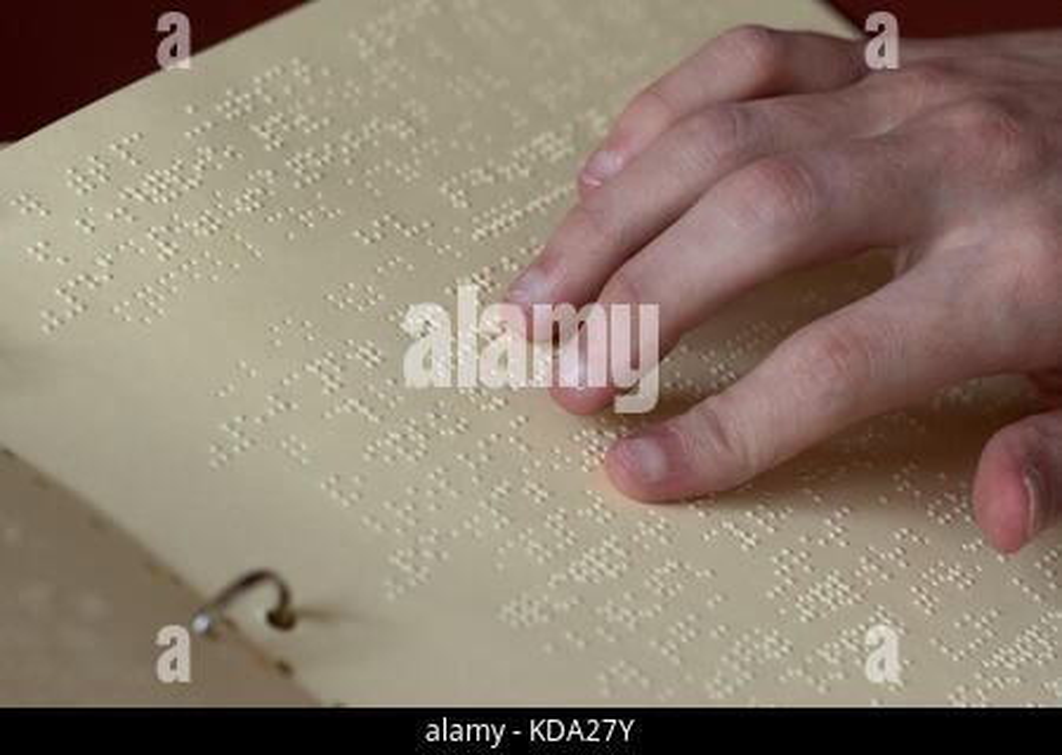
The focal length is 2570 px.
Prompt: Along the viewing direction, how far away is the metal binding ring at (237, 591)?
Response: 48.6 centimeters

